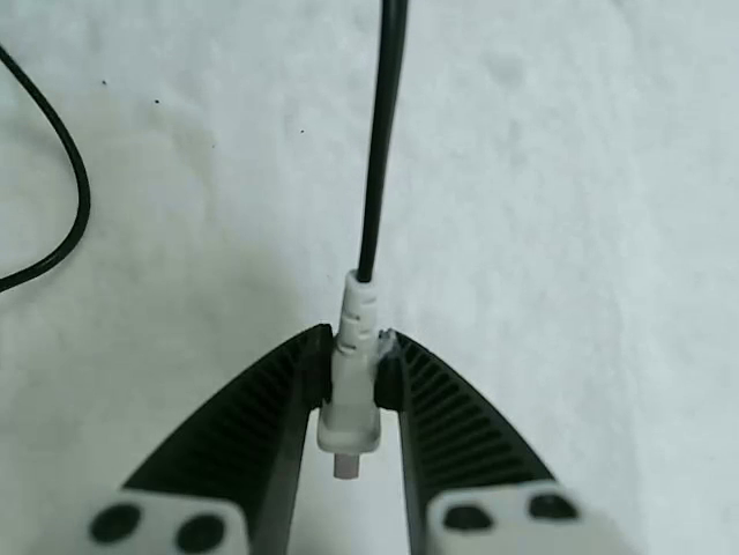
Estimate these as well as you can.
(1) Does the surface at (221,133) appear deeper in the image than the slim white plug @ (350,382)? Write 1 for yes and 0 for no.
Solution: 1
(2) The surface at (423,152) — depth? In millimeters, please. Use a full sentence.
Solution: The surface at (423,152) appears at a camera distance of 182 millimeters.
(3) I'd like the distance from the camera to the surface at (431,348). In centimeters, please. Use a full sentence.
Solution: From the viewpoint of this photo, the surface at (431,348) is 17.9 centimeters away.
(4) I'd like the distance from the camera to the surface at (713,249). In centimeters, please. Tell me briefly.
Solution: The surface at (713,249) is at a depth of 17.4 centimeters.
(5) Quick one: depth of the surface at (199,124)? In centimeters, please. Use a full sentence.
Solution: The surface at (199,124) has a depth from the camera of 18.8 centimeters.
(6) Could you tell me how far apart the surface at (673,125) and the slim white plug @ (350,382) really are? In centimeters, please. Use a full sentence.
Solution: Taking depth into account, the surface at (673,125) and the slim white plug @ (350,382) are 14.1 centimeters apart.
